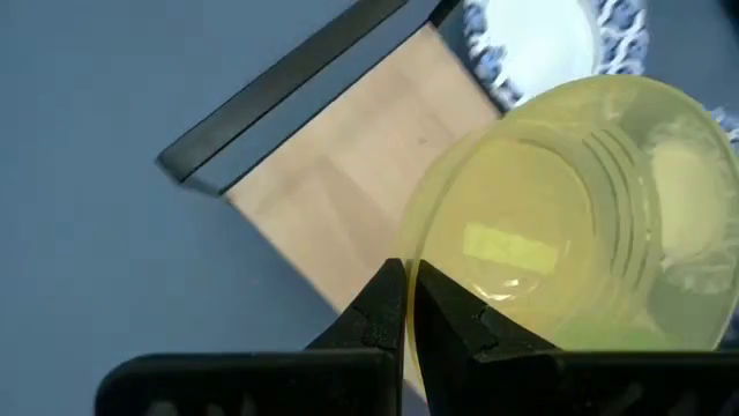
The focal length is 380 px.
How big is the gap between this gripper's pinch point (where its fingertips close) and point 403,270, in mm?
13

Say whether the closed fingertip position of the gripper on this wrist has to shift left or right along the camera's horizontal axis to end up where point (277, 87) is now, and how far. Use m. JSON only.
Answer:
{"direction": "left", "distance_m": 0.042}

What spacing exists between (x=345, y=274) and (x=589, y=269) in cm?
16.6

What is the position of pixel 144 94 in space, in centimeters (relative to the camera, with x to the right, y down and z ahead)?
(-16.9, -8.7, 27.6)

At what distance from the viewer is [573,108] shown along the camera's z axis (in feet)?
0.407

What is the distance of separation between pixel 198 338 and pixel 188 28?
0.237 m

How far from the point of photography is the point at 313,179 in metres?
0.272

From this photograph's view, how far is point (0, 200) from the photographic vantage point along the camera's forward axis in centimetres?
25.0

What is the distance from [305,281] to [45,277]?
17.8 cm

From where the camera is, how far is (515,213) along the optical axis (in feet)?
0.472

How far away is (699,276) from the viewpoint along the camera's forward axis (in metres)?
0.135

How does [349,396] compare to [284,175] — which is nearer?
[349,396]

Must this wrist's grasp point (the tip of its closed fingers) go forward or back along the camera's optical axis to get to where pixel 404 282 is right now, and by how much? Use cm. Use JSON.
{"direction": "back", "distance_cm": 2.1}

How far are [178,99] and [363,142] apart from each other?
0.144 metres

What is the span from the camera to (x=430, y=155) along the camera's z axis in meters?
0.296

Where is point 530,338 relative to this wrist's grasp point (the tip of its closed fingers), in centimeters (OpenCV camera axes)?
(1.6, 0.2, -4.8)

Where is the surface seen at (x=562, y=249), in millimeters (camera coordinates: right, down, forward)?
(78, 16, 152)

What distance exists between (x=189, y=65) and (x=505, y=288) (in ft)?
0.905

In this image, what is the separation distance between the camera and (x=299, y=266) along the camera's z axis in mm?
267

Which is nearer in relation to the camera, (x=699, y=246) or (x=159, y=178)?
(x=699, y=246)

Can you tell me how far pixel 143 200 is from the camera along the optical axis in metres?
0.273

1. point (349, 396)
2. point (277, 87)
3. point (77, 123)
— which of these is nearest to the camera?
point (349, 396)

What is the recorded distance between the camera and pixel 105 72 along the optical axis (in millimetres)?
269

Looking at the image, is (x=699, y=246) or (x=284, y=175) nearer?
(x=699, y=246)

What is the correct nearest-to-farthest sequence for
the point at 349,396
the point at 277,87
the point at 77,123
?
the point at 349,396 < the point at 277,87 < the point at 77,123

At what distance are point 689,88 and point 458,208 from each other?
18.45 inches

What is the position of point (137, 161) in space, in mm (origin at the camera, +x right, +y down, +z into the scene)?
(-172, -36, 273)
